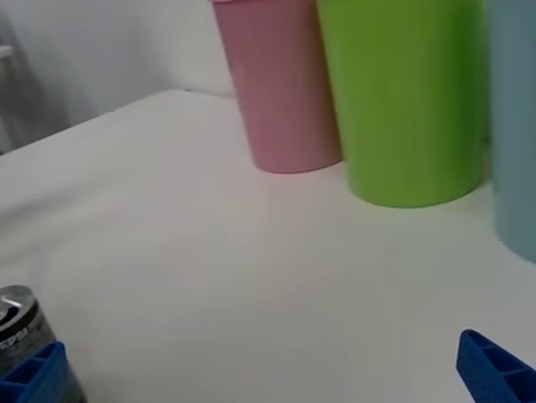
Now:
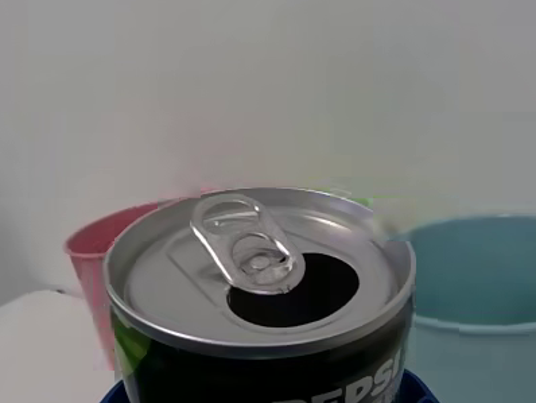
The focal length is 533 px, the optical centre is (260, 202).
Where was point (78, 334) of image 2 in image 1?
[207, 116]
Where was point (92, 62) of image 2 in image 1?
out of view
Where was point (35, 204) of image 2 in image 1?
[169, 2]
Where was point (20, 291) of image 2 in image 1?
[152, 94]
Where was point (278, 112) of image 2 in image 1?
out of view
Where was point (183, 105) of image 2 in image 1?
out of view
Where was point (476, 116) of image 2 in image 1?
out of view
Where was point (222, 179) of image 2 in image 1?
out of view
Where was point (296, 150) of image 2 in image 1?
out of view
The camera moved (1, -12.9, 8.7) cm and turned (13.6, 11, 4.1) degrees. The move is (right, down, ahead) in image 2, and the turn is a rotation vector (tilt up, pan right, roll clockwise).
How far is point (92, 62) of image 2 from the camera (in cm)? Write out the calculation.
Same point in image 1: out of view, so can't triangulate
Depth ≈ 73.5 cm
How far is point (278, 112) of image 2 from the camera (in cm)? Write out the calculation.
Same point in image 1: out of view, so can't triangulate
Depth ≈ 57.4 cm
